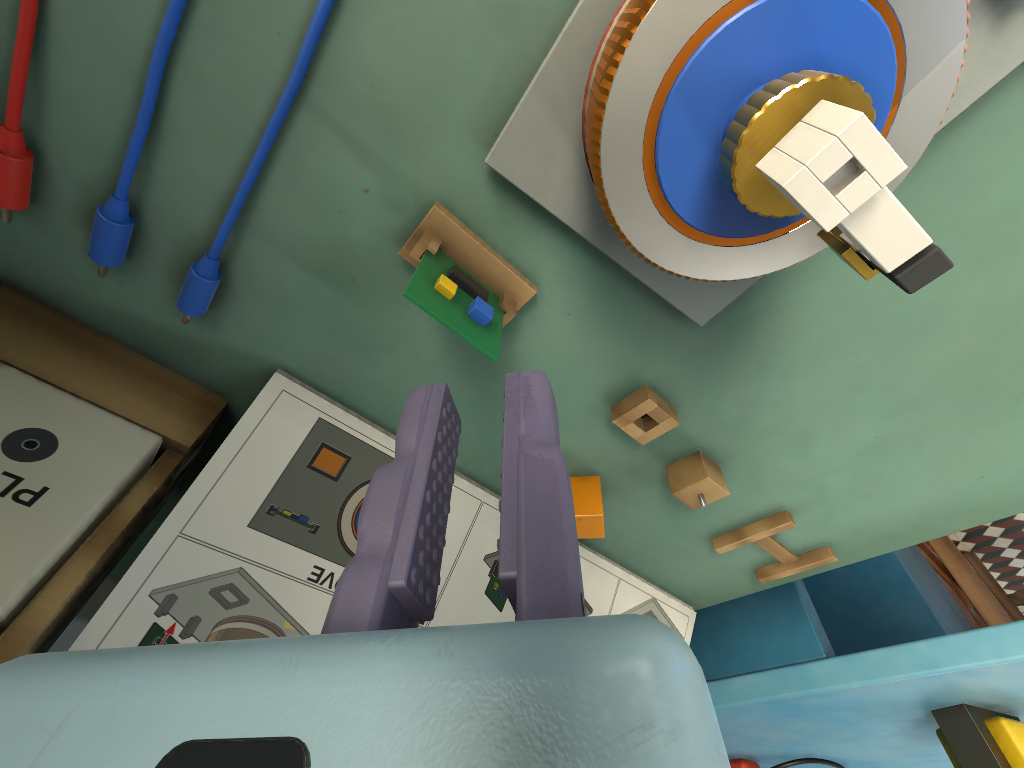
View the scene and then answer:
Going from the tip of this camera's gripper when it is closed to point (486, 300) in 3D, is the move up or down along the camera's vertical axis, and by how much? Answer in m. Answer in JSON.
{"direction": "up", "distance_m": 0.039}

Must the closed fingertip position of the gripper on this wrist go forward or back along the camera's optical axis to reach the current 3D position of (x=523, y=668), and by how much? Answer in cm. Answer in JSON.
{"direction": "back", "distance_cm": 7.0}

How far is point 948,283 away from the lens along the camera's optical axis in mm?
194

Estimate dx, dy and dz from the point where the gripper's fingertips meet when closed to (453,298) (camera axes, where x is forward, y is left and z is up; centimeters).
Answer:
(5.6, 2.3, 3.8)

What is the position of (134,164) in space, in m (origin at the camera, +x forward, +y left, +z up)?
(0.181, 0.158, 0.092)

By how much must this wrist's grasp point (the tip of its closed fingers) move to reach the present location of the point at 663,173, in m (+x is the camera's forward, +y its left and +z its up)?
(0.005, -0.044, 0.063)

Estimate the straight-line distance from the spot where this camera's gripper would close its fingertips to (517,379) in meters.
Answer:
0.01

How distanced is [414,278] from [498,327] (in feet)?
0.14

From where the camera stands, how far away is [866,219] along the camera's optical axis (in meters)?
0.10

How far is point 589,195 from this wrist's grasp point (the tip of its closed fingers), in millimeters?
99

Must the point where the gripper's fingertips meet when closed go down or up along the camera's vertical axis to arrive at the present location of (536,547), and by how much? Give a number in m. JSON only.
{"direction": "down", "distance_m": 0.025}

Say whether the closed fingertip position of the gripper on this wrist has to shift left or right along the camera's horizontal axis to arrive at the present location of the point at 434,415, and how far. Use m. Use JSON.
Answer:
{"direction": "left", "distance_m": 0.018}

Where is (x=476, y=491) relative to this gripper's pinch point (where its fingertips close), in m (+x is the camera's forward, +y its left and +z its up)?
(0.190, 0.024, -0.074)

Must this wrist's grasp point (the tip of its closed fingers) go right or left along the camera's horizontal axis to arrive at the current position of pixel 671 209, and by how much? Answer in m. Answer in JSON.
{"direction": "right", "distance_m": 0.050}

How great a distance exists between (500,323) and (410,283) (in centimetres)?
4.7

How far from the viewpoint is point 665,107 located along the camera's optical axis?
0.11m

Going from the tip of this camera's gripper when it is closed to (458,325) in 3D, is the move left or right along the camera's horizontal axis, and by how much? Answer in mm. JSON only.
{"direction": "left", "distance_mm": 20}

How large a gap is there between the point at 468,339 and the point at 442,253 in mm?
53

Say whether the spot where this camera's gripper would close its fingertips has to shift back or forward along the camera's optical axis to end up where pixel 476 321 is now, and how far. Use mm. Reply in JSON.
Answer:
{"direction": "forward", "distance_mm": 57}

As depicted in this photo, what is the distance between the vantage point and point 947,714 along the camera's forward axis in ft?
1.12
